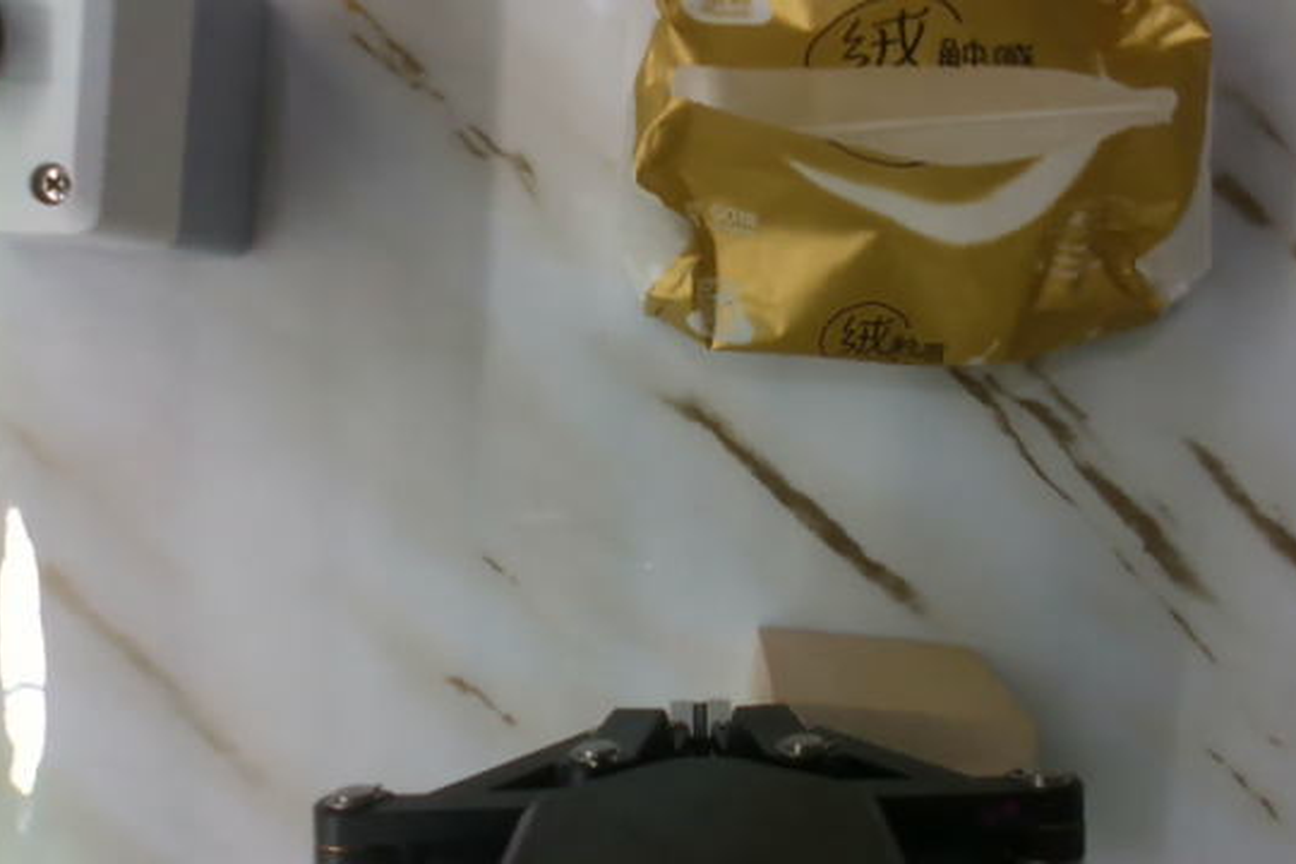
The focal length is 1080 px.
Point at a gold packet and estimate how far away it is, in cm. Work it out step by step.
Pixel: (922, 159)
Endpoints: (637, 182), (1208, 182)
Span in the image = 1208 − 637 = 571 px
Real span ≈ 12.8 cm
Depth = focal length × real span / span in the image = 1080 × 12.8 / 571 = 24.2 cm
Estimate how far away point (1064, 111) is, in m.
0.221
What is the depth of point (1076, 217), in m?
0.241
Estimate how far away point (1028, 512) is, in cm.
29.3
